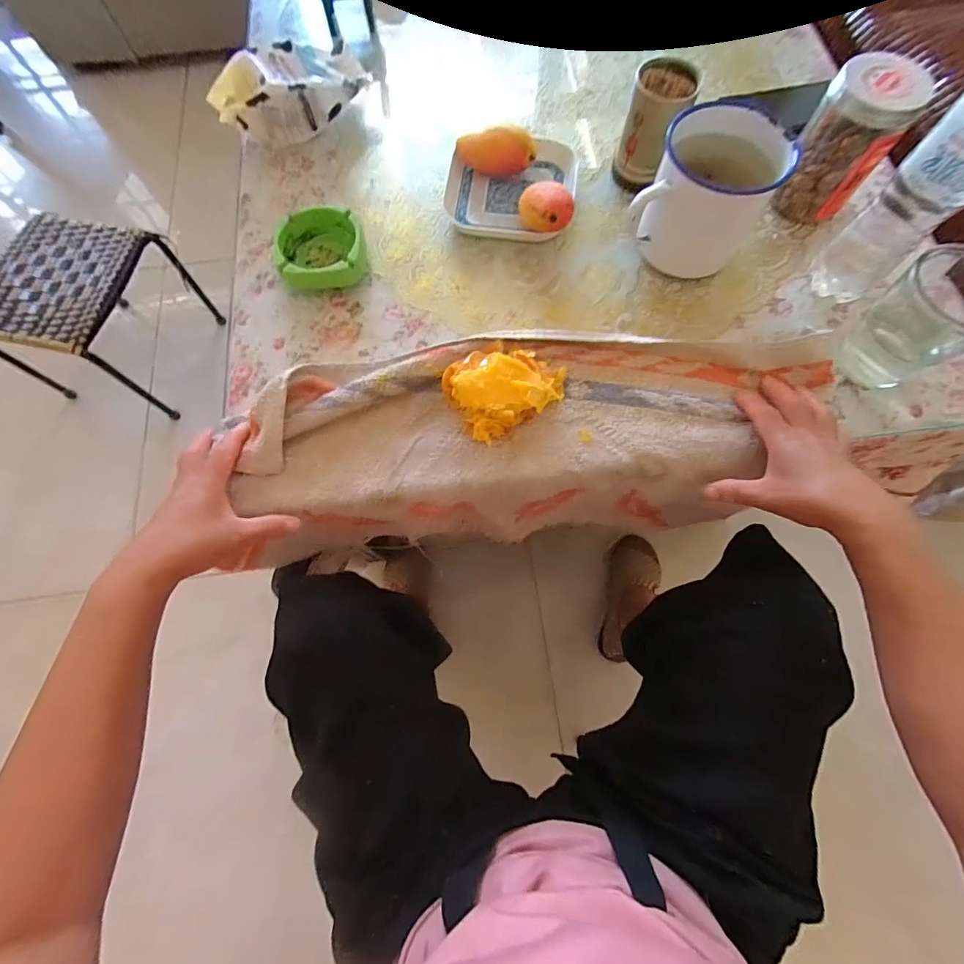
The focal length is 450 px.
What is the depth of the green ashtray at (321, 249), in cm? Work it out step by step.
Endpoints: (273, 249), (367, 249)
Physical span ≈ 10.3 cm
Apparent span = 367 − 273 = 94 px
Depth = focal length × physical span / apparent span = 450 × 10.3 / 94 = 49.3 cm
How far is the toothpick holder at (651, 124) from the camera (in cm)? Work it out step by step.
Endpoints: (673, 57), (636, 192)
Physical span ≈ 15.7 cm
Apparent span = √((673 − 636)² + (192 − 57)²) = 140 px
Depth = focal length × physical span / apparent span = 450 × 15.7 / 140 = 50.5 cm
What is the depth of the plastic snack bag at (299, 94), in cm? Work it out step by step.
Endpoints: (213, 82), (370, 82)
Physical span ≈ 19.3 cm
Apparent span = 370 − 213 = 157 px
Depth = focal length × physical span / apparent span = 450 × 19.3 / 157 = 55.3 cm
